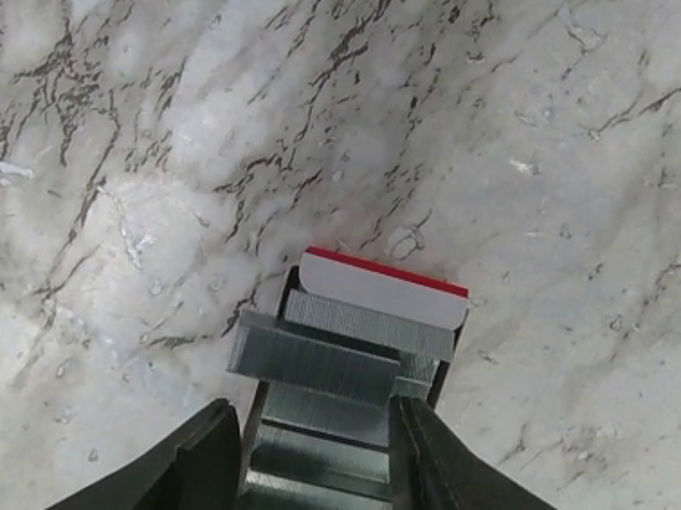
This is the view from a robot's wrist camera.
Estimate the camera's range to pixel <326, 460>. Measure in centimeters.
=> 16.8 centimetres
How far back from the lens is pixel <163, 206>? Measure in centimeters.
=> 15.9 centimetres
distance camera pixel <409, 455>
Measure in centimeters.
=> 10.9 centimetres
depth from camera for pixel <269, 211>
Measure in centimeters.
=> 16.0 centimetres
